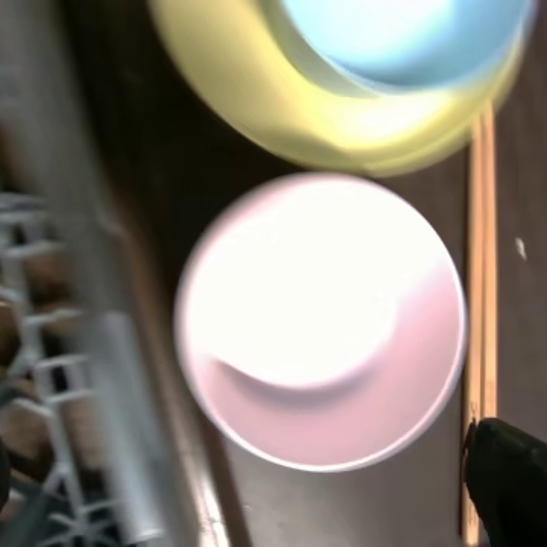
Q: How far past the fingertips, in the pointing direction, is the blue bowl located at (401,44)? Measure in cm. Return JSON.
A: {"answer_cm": 20.9}
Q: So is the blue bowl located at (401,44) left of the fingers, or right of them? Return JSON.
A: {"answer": "right"}
